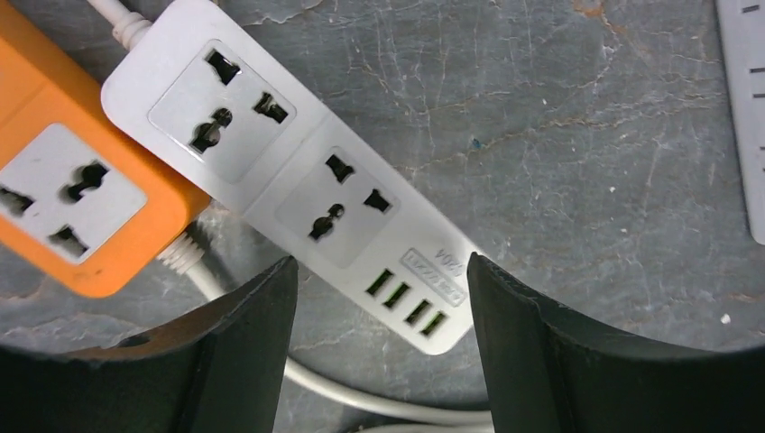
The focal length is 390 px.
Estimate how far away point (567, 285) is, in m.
0.213
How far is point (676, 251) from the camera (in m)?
0.225
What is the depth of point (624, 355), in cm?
5.7
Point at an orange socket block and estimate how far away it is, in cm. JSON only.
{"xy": [62, 198], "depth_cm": 12.1}
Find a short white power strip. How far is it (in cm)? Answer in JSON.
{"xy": [297, 172], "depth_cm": 13.5}
